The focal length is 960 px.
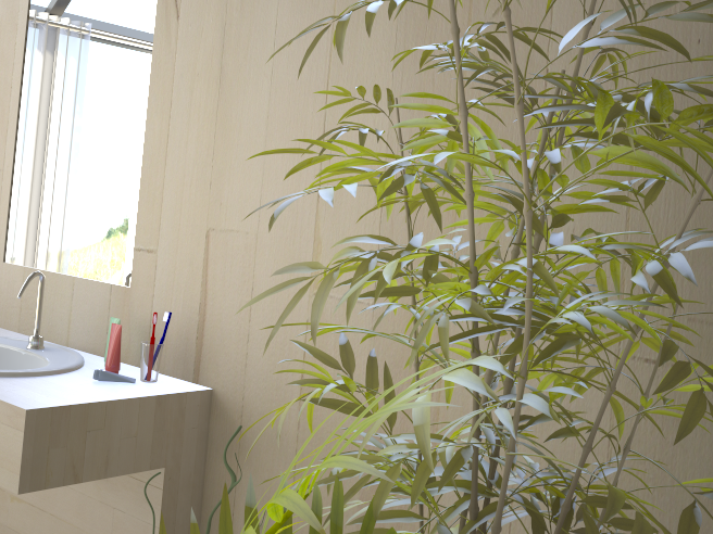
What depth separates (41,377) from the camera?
2333 mm

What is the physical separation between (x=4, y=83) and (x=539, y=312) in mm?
2319

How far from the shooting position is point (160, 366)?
2.53 m

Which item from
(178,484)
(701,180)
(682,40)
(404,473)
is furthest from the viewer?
(178,484)

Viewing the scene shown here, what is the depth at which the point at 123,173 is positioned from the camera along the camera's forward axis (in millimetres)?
2656

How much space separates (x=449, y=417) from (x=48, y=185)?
154 centimetres

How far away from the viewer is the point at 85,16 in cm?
278

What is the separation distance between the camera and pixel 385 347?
2.08 meters

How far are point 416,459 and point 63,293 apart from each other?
1748 mm

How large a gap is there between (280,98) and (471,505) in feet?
4.13

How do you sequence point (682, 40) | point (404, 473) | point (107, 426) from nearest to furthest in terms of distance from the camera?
point (404, 473) < point (682, 40) < point (107, 426)

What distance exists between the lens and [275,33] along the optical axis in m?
2.29

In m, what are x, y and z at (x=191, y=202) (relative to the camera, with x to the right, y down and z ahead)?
(-0.43, -0.17, 2.47)

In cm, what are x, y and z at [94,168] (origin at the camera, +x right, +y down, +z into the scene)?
(-76, -28, 274)

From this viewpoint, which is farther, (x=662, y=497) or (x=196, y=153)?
(x=196, y=153)

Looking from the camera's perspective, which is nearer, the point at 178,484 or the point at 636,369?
the point at 636,369

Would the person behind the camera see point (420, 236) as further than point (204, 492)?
No

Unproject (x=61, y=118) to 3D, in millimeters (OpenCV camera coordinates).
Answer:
(-898, -449, 2849)

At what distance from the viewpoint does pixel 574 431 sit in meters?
1.28

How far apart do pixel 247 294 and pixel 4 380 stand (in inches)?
23.8

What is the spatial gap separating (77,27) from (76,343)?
95cm

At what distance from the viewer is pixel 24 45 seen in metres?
2.98

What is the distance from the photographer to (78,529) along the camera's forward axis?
2.52 meters
